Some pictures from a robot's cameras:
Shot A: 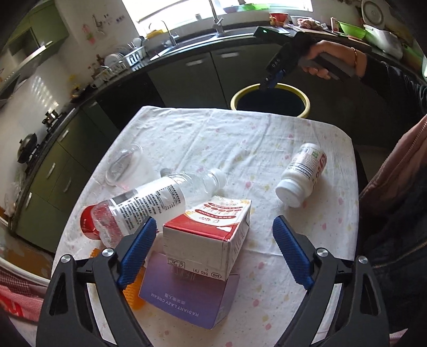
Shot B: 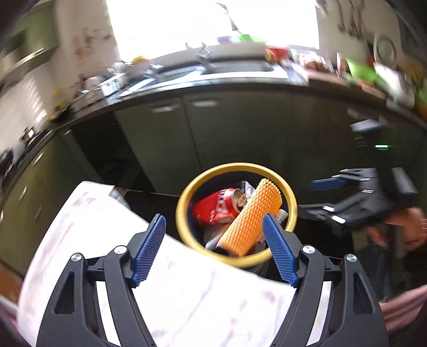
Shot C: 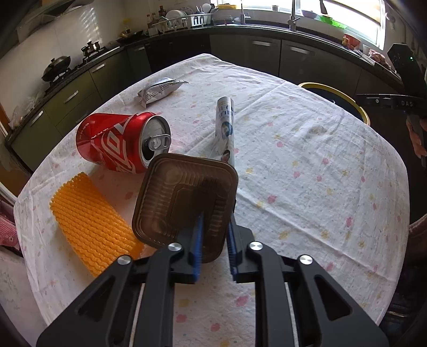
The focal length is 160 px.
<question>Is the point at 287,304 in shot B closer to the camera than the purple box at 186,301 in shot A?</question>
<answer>No.</answer>
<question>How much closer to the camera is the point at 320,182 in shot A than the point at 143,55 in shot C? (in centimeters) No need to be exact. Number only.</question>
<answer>78</answer>
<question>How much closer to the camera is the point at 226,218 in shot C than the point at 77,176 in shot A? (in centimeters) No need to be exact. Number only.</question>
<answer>101</answer>
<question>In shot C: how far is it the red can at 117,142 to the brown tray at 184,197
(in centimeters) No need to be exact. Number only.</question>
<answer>8</answer>
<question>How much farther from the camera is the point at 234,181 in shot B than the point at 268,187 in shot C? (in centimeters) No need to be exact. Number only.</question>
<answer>25</answer>
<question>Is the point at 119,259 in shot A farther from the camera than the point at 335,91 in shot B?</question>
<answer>No.</answer>
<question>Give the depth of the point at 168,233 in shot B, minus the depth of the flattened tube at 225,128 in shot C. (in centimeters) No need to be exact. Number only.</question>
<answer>81</answer>
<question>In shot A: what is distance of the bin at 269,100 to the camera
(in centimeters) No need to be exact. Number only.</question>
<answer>50</answer>
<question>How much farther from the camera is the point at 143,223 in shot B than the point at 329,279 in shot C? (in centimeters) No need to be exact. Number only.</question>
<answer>21</answer>
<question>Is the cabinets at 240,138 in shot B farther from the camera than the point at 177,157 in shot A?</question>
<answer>Yes.</answer>
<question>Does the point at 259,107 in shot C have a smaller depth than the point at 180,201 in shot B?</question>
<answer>Yes.</answer>
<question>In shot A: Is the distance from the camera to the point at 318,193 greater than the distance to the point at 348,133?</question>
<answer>No.</answer>
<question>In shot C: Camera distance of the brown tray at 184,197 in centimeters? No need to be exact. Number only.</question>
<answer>13</answer>
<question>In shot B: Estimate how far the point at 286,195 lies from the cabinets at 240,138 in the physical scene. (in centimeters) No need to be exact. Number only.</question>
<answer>39</answer>
